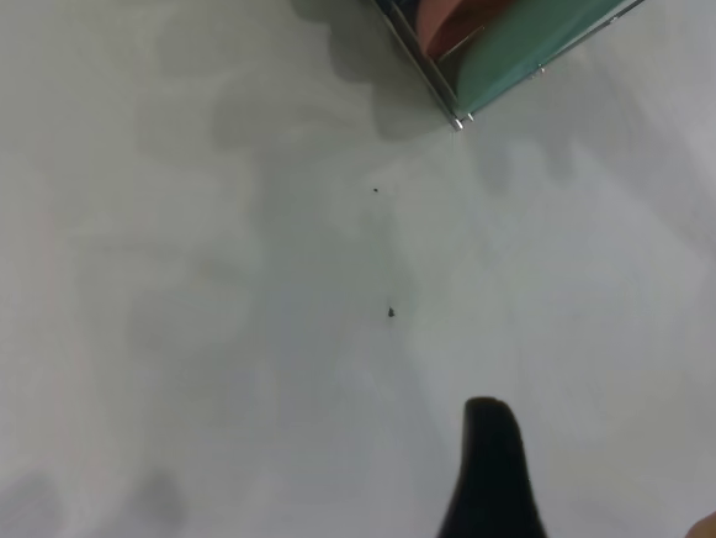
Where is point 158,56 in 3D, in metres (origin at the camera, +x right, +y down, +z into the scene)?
(-0.091, -0.097, 0.350)

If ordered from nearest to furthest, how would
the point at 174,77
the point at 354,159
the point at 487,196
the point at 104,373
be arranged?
1. the point at 104,373
2. the point at 174,77
3. the point at 354,159
4. the point at 487,196

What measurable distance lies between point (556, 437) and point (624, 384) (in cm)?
7.8

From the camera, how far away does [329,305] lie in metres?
0.366

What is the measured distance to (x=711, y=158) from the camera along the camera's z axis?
0.623 meters

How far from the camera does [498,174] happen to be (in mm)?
464

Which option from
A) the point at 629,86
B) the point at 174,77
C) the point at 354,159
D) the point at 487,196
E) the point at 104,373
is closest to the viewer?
the point at 104,373

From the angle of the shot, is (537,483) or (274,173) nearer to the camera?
(274,173)

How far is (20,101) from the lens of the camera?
0.309 m

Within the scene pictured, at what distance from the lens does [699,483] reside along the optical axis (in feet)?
1.629

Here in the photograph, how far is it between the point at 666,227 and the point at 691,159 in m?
0.084

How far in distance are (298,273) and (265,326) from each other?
0.033 m

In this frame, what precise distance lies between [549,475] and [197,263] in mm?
230

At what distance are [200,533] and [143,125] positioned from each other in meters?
0.175

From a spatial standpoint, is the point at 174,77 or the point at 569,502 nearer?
the point at 174,77

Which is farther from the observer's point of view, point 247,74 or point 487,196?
point 487,196

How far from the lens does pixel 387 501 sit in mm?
355

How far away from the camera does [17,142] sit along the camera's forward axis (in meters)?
0.304

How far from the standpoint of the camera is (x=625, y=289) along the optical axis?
507mm

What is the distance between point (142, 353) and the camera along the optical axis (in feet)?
1.011

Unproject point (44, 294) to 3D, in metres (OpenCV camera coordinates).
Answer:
(-0.119, 0.010, 0.294)

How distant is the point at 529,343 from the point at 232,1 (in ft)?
0.810

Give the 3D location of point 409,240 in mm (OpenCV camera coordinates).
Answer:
(28, -16, 408)
